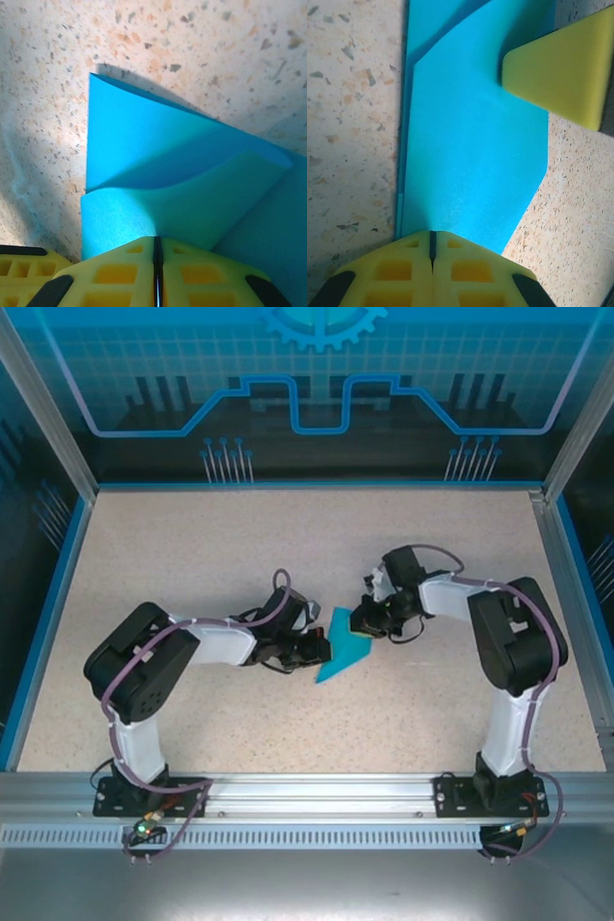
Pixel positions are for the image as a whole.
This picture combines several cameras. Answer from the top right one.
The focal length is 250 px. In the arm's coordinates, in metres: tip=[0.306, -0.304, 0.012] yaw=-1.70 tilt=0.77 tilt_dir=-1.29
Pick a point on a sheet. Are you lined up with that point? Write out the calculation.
Sheet: pixel (474, 160)
Where the gripper would land, going straight down: (427, 240)
Gap right in the picture ~ 0.021 m
Gap up in the picture ~ 0.030 m
Picture right, in the arm's axes = (cos(yaw), sin(yaw)) = (cos(-1.70), sin(-1.70)) = (-0.129, -0.992)
Picture up, in the arm's axes = (-sin(yaw), cos(yaw)) = (0.992, -0.129)
Move = gap right * picture right + gap up * picture up = 0.021 * (-0.129, -0.992) + 0.030 * (0.992, -0.129) = (0.027, -0.025) m
New position = tip + move = (0.306, -0.304) + (0.027, -0.025) = (0.333, -0.329) m
Length of the move = sqrt(0.027**2 + (-0.025)**2) = 0.037 m
Lined up (within 0.02 m)? 0.037 >= 0.02, so no
